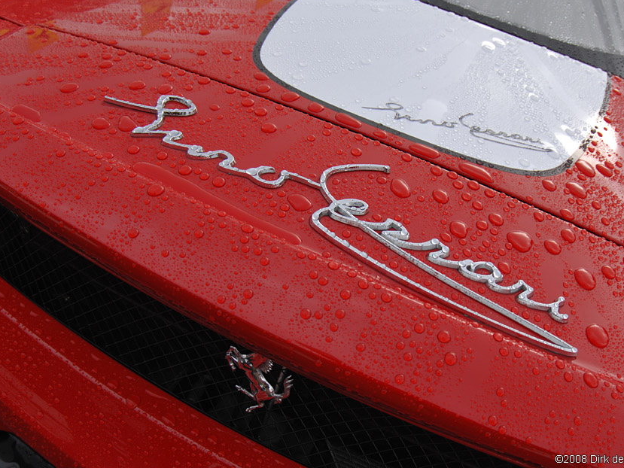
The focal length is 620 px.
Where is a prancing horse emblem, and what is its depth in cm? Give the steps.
Pixel: (258, 377)
Opposite edges: (229, 348), (281, 400)
Apparent size = sqrt((281 - 229)^2 + (400 - 348)^2) = 74 px
Physical size: about 8.5 cm
Distance = focal length * physical size / apparent size = 620 * 8.5 / 74 = 71.2 cm
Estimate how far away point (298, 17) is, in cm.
101.4
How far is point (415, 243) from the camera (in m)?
0.703
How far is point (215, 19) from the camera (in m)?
0.982
